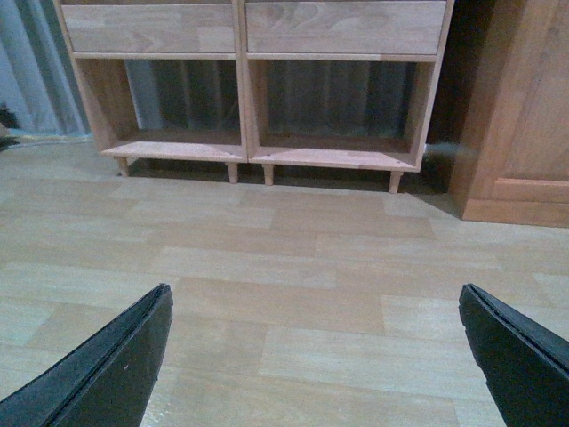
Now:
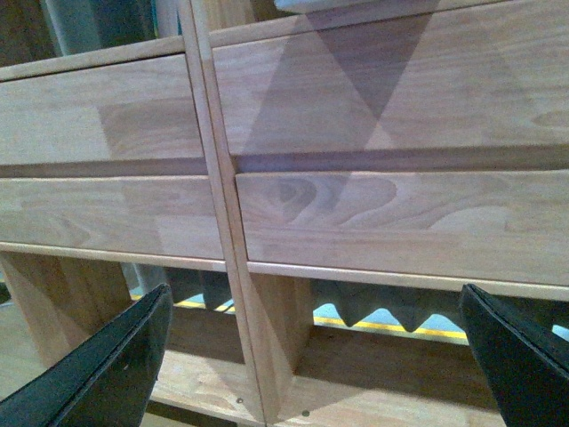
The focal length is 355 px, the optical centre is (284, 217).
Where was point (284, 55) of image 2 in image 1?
out of view
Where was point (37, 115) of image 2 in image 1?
out of view
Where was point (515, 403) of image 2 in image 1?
on the gripper
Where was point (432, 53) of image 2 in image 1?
out of view
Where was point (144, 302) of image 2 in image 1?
on the gripper
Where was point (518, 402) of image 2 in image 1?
on the gripper
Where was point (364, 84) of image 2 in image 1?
out of view
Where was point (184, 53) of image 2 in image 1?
out of view
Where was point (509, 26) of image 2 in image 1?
out of view
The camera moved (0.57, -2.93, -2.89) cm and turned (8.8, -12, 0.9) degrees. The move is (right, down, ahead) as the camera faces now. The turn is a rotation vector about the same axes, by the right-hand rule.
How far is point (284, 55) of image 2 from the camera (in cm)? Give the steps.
In image 1: out of view, so can't triangulate
Depth ≈ 38.8 cm
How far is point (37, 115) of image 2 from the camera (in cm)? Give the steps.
In image 1: out of view, so can't triangulate
Depth ≈ 53.3 cm
